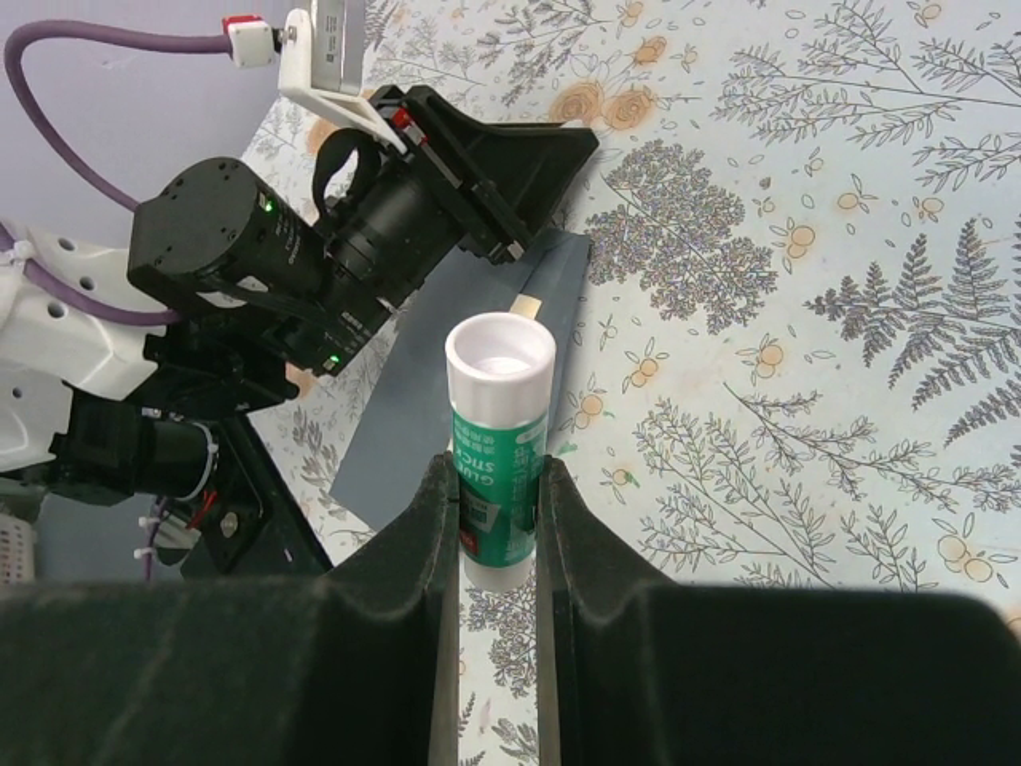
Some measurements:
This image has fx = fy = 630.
What's the range from the camera to the small green white-topped glue tube? Use m.
0.12 m
Could you tell me the width of the small green white-topped glue tube? Use m.
0.02 m
